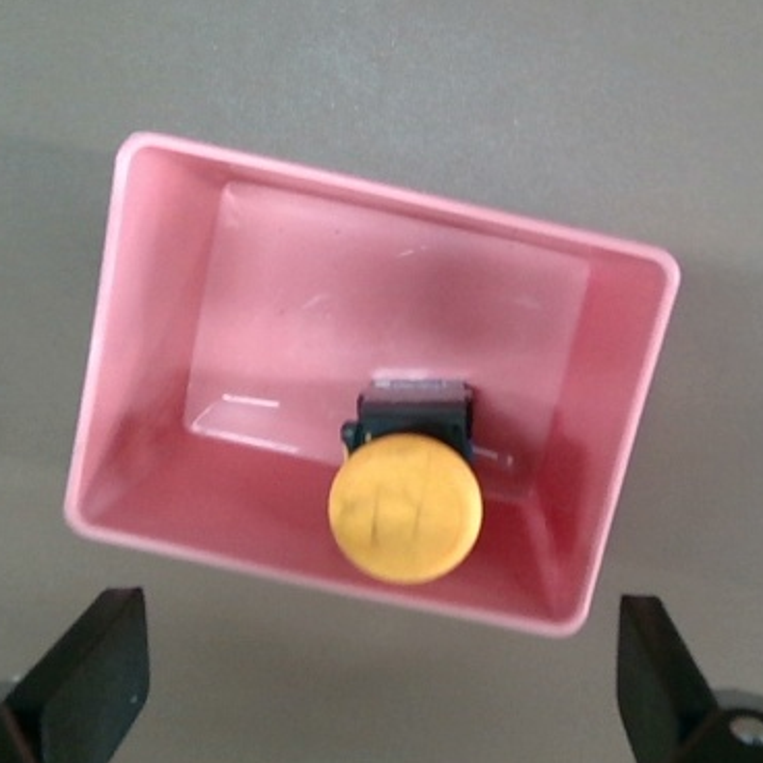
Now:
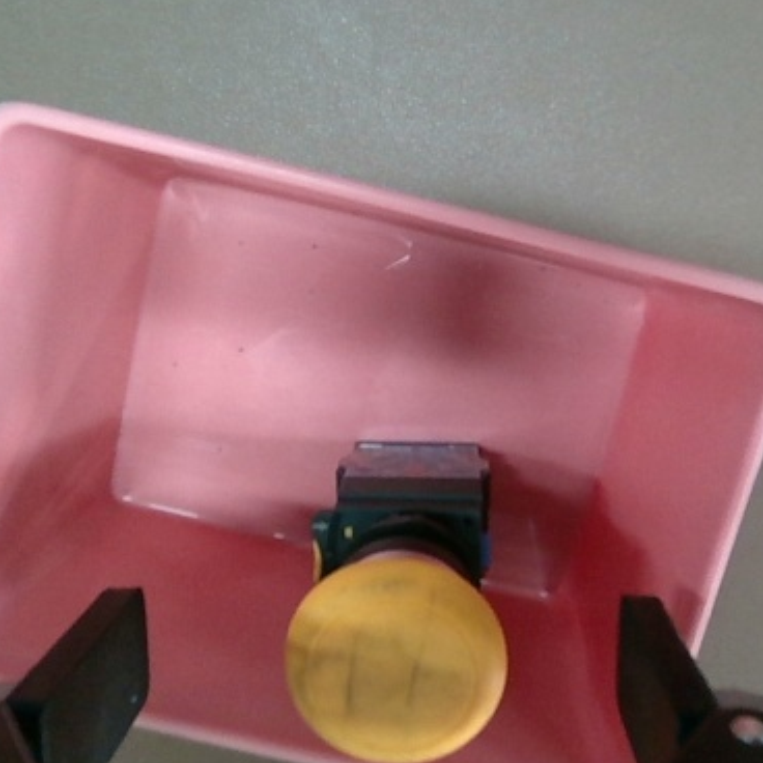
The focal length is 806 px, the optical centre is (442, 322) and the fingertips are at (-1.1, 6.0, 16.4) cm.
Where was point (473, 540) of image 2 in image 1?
[460, 439]
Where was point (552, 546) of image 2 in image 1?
[521, 456]
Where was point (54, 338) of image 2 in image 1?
[154, 303]
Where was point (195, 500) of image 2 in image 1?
[248, 427]
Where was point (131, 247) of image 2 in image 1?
[200, 236]
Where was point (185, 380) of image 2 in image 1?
[239, 336]
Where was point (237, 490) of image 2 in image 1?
[280, 419]
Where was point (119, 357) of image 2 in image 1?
[189, 321]
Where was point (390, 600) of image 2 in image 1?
[400, 461]
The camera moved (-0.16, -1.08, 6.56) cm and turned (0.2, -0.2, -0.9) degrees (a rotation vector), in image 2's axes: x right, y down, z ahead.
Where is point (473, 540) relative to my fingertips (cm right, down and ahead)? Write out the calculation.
In image 1: (460, 439)
Lens distortion: small
Without the rotation = (460, 439) rotated by (-0.2, 0.2, 0.9) degrees = (461, 442)
Disparity in y = 442 - 540 = -98 px
Pixels from centre = 442 - 322 = 120 px
Depth = (focal length * move down - pixels from centre * move ahead) / disparity = (806 * (-1.08) - 120 * 6.56) / (-98) = (-870.48 - 787.2) / (-98) = -1657.68 / (-98) = 16.9 cm
Right of the camera = (x - centre x) * depth / focal length = (473 - 442) * 16.9 / 806 = 0.7 cm
Down from the camera = (y - centre y) * depth / focal length = (540 - 322) * 16.9 / 806 = 4.6 cm
Offset = (right, down, depth) - fingertips = (0.7, 4.6, 16.9) - (-1.1, 6.0, 16.4) = (1.8, -1.4, 0.5) cm
Between the fingers? maybe
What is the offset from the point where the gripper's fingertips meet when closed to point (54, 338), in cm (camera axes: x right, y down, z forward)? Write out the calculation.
In image 1: (154, 303)
Lens distortion: small
Without the rotation = (154, 303) rotated by (-0.2, 0.2, 0.9) degrees = (158, 301)
Disparity in x = 158 - 54 = 104 px
Pixels from centre = 158 - 442 = -284 px
Depth = (focal length * move right - pixels from centre * move ahead) / disparity = (806 * (-0.16) - (-284) * 6.56) / 104 = (-128.96 - (-1863.04)) / 104 = 1734.08 / 104 = 16.7 cm
Right of the camera = (x - centre x) * depth / focal length = (54 - 442) * 16.7 / 806 = -8.0 cm
Down from the camera = (y - centre y) * depth / focal length = (338 - 322) * 16.7 / 806 = 0.3 cm
Offset = (right, down, depth) - fingertips = (-8.0, 0.3, 16.7) - (-1.1, 6.0, 16.4) = (-6.9, -5.7, 0.3) cm
Between the fingers? no
